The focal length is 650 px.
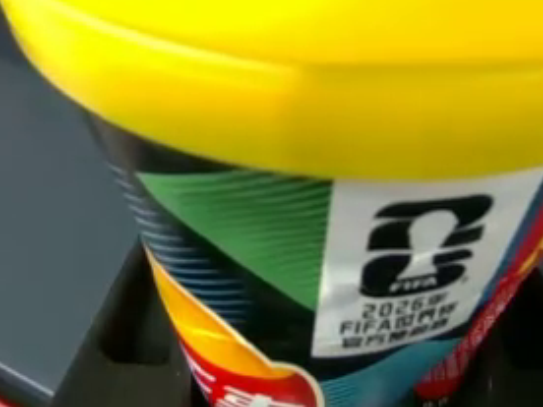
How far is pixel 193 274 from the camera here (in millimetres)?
59

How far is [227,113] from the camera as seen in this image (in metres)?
0.042

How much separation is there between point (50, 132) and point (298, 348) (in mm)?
276

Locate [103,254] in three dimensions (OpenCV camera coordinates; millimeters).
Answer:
(-70, 22, 274)

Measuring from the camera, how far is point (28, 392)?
0.795ft

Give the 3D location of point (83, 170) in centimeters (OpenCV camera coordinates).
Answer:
(-8.7, -1.5, 30.1)

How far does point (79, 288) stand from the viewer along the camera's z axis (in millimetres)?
264

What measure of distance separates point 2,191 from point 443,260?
274 mm

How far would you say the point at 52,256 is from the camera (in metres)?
0.273

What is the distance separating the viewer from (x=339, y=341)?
6.4cm

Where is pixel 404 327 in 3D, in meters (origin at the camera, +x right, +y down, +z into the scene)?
(0.013, 0.012, 0.064)

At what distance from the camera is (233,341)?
0.217ft

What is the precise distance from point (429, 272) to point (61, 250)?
0.242 metres

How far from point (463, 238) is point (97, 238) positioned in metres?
0.243

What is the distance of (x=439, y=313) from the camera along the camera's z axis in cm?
6.4

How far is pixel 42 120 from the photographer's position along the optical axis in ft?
1.047
